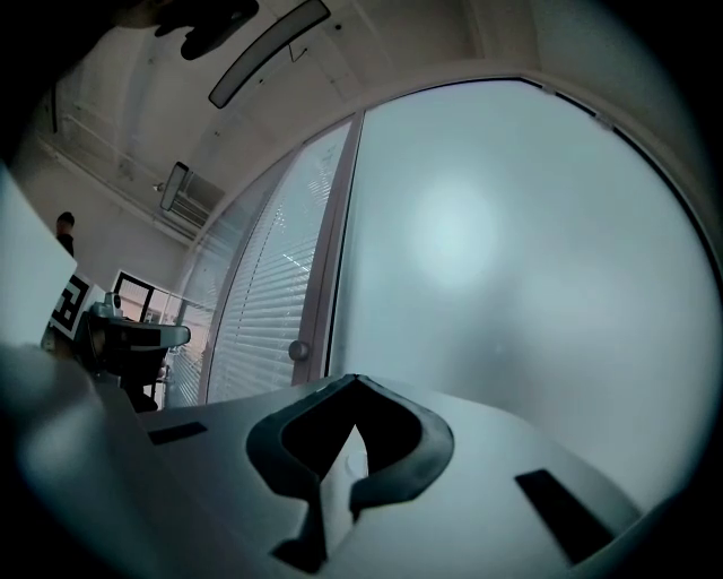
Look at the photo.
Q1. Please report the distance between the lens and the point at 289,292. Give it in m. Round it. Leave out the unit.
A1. 0.33

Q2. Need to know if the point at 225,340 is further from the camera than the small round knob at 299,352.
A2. Yes.

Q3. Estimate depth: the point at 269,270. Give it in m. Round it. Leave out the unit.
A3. 0.41

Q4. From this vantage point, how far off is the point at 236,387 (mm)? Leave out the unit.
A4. 316

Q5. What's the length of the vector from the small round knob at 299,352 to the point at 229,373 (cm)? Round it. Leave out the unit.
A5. 29

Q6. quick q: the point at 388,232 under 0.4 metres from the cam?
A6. Yes.

